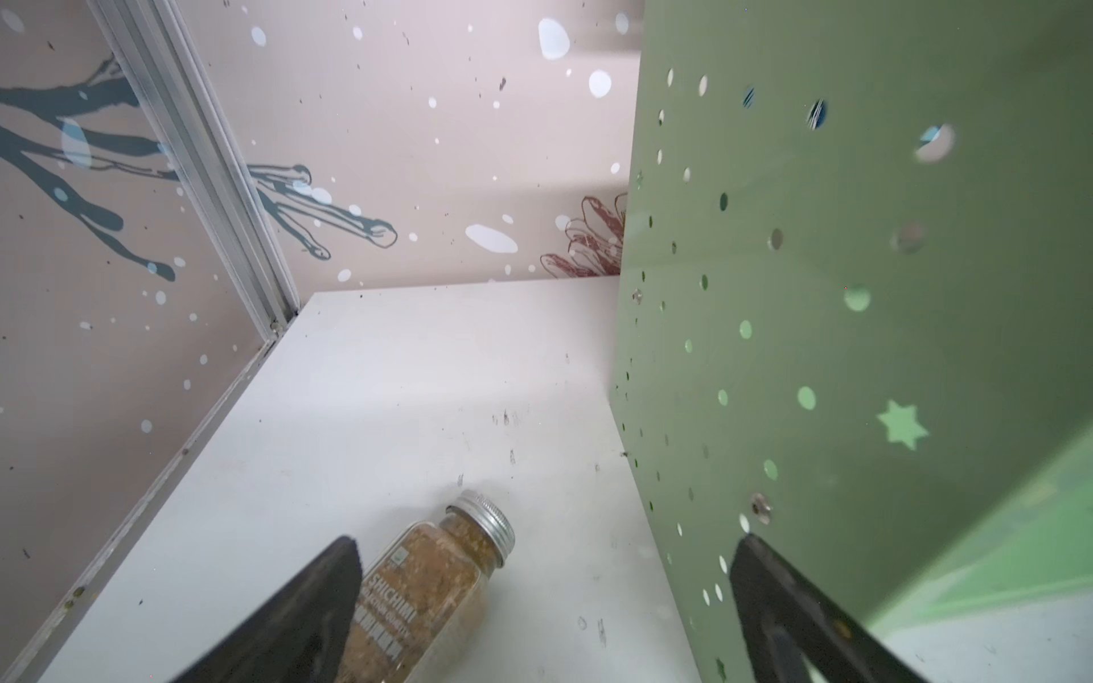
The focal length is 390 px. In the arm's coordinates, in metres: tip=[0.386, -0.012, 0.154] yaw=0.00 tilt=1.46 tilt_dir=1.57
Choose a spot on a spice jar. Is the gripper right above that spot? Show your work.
Spice jar: pixel (419, 613)
Going straight down, the gripper lands: below the picture
Error right in the picture ~ -0.055 m
Error up in the picture ~ 0.028 m
Picture right, in the arm's axes = (cos(yaw), sin(yaw)) = (cos(0.00), sin(0.00)) = (1.000, 0.000)
Picture up, in the arm's axes = (-sin(yaw), cos(yaw)) = (0.000, 1.000)
Move = error right * picture right + error up * picture up = -0.055 * (1.000, 0.000) + 0.028 * (0.000, 1.000) = (-0.055, 0.028) m
Goal = tip + move = (0.386, -0.012) + (-0.055, 0.028) = (0.331, 0.016) m
Distance to move = sqrt((-0.055)**2 + 0.028**2) = 0.062 m
Lined up (within 0.02 m)? 0.062 >= 0.02, so no
